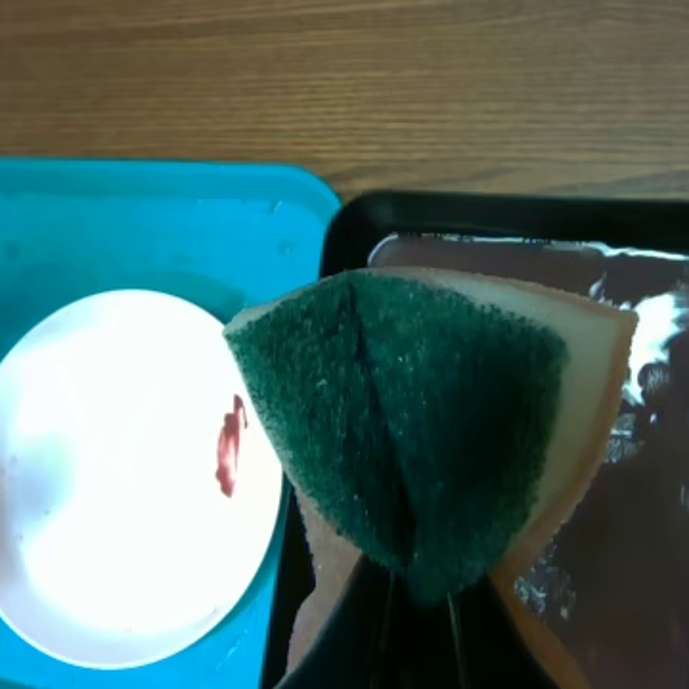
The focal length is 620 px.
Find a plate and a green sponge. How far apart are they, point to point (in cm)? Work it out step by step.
Plate: at (123, 471), depth ≈ 32.6 cm
Green sponge: at (404, 381), depth ≈ 8.4 cm
Gap across the image ≈ 16.6 cm
Depth gap = 32.6 − 8.4 = 24.2 cm
Straight-line distance = √(gap across the image² + depth gap²) = √(16.6² + 24.2²) = 29.3 cm
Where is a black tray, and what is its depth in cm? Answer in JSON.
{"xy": [655, 226], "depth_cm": 27.1}
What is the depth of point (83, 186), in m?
0.363
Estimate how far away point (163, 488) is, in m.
0.319
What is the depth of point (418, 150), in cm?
32.6
